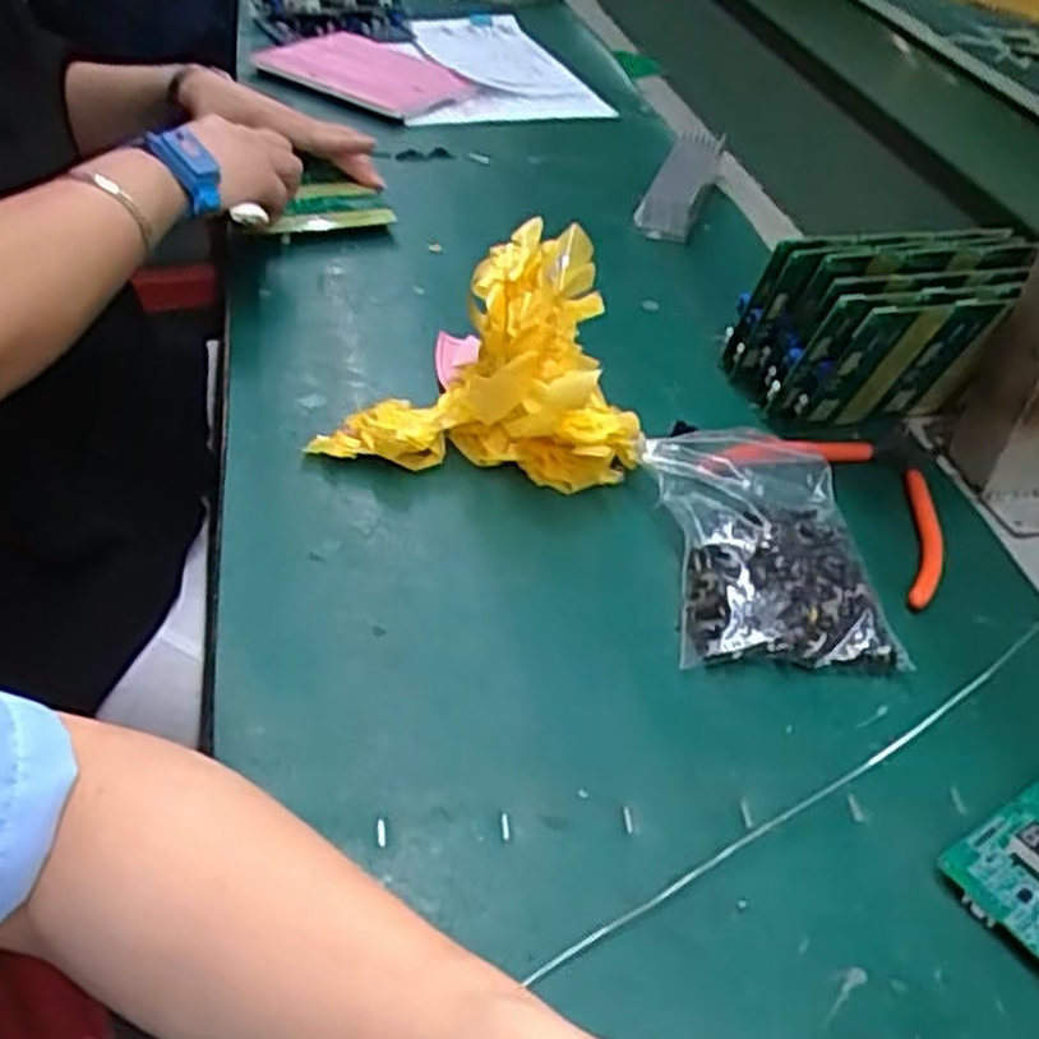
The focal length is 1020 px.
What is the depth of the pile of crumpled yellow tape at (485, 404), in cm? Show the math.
Edges: (305, 446), (642, 444)
Actual size ≈ 17.4 cm
Apparent size = sqrt((642 - 305)^2 + (446 - 444)^2) = 337 px
Depth = focal length * actual size / apparent size = 1020 * 17.4 / 337 = 52.7 cm
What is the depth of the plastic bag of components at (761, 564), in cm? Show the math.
Edges: (680, 664), (912, 664)
Actual size ≈ 11.3 cm
Apparent size = 912 - 680 = 232 px
Depth = focal length * actual size / apparent size = 1020 * 11.3 / 232 = 49.7 cm
